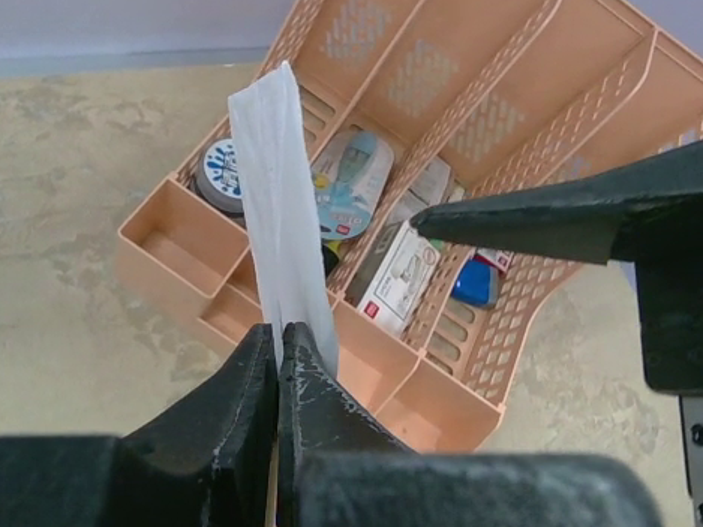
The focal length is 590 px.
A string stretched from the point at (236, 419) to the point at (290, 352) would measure 3.4 cm.
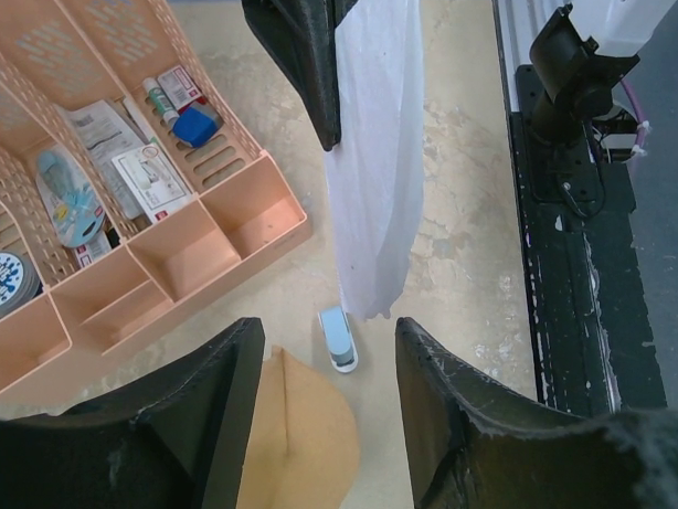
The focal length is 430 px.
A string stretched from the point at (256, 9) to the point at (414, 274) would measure 33.8 cm.
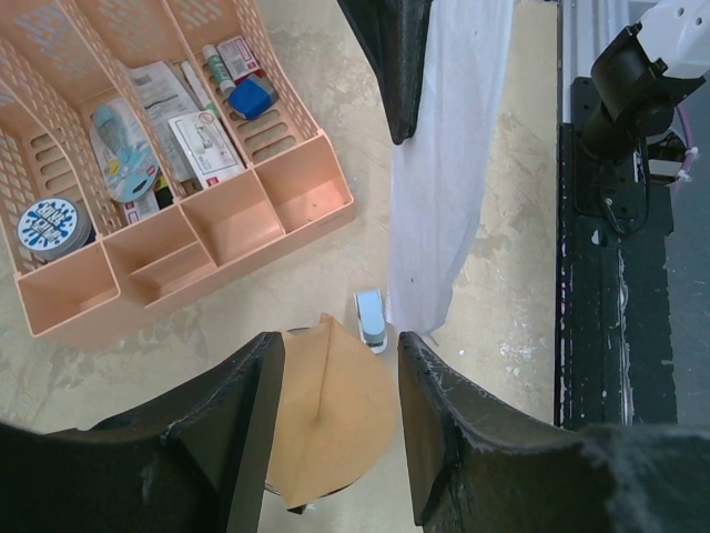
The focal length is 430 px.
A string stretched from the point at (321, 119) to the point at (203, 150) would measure 15.8 cm.
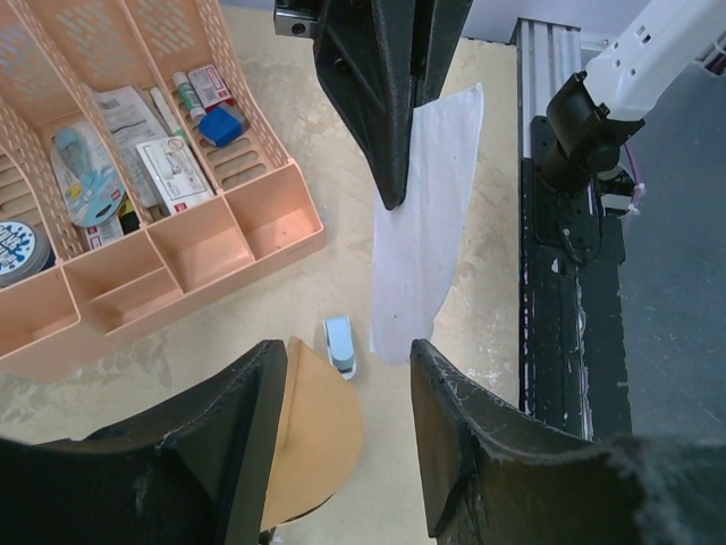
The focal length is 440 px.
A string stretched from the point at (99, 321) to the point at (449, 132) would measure 40.6 cm.
